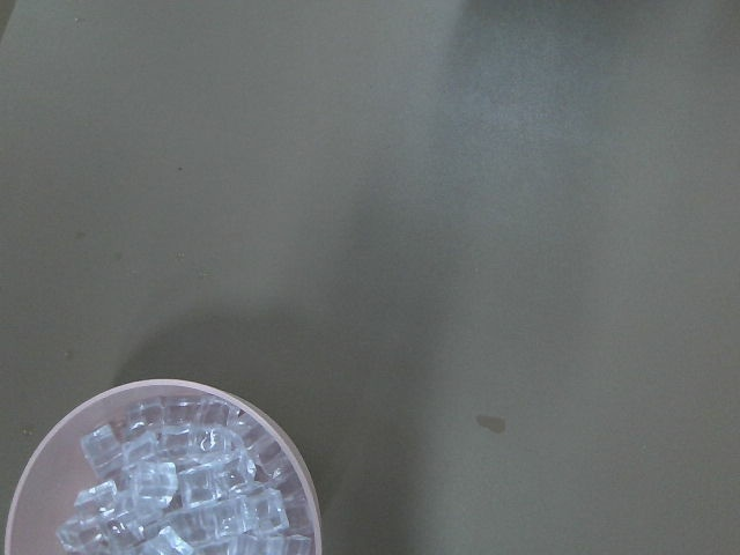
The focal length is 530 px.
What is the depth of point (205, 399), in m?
0.372
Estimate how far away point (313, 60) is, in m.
0.449
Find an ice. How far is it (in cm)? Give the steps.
Position in the image: (101, 448)
Edges: (92, 432), (114, 472)
Apparent size = √((114 − 92)² + (472 − 432)²) = 46 px
Actual size ≈ 3.1 cm
Distance from the camera = focal length × actual size ÷ apparent size = 530 × 3.1 ÷ 46 = 35.7 cm
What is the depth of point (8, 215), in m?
0.465
